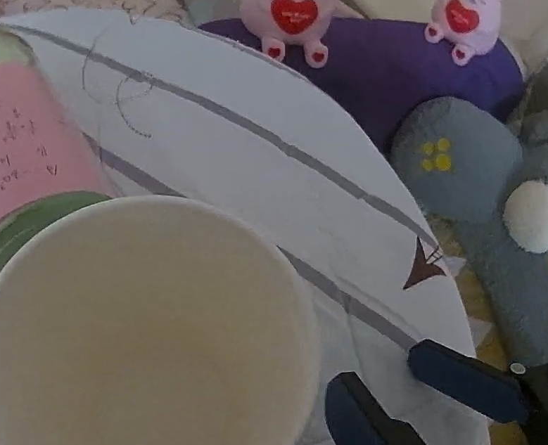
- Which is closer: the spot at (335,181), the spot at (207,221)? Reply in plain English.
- Of the spot at (335,181) and the spot at (207,221), the shallower in depth is the spot at (207,221).
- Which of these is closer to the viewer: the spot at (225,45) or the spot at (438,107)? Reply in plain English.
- From the camera's viewpoint, the closer of the spot at (225,45) and the spot at (438,107) is the spot at (225,45).
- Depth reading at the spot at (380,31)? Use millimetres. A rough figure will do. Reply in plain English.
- The depth of the spot at (380,31) is 579 mm.
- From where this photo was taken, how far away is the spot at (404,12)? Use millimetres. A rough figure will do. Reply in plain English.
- Along the camera's viewing axis, the spot at (404,12) is 863 mm out.
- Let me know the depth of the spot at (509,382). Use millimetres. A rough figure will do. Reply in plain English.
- From where the picture was taken, the spot at (509,382) is about 138 mm away.
